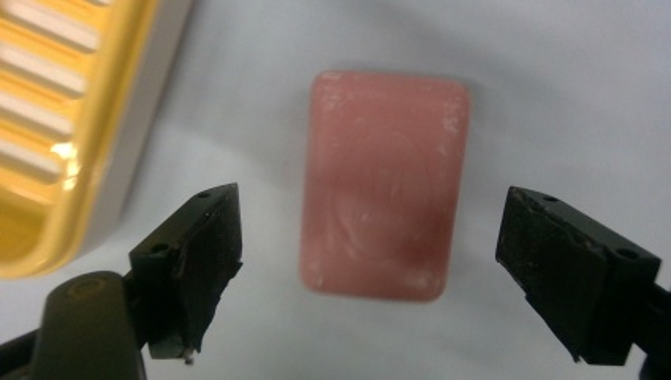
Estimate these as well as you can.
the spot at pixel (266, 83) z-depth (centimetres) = 13.4
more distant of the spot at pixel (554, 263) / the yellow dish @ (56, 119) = yellow dish @ (56, 119)
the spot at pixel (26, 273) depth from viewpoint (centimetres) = 11.1
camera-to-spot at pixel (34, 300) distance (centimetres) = 15.2
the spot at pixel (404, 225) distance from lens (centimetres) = 11.2
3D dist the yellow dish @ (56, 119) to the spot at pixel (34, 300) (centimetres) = 8.4
